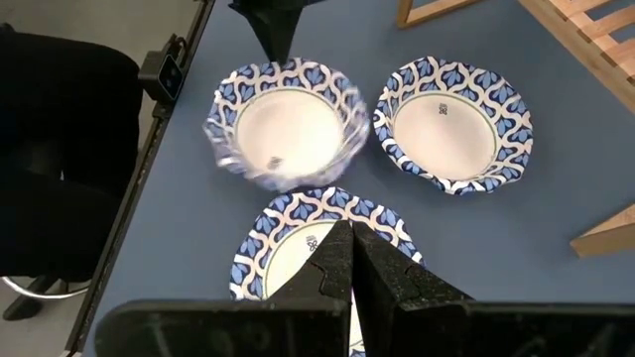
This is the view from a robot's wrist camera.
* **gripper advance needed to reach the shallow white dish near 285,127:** 28.0 centimeters
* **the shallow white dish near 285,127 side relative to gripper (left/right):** left
